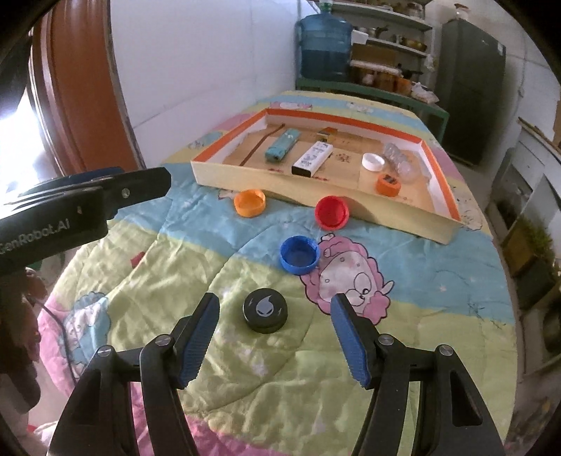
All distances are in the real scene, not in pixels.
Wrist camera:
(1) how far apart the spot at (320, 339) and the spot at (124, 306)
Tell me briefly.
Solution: About 15.7cm.
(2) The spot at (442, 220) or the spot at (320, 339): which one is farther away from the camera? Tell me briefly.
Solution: The spot at (442, 220) is further.
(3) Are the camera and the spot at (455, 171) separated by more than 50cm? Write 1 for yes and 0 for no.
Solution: 0
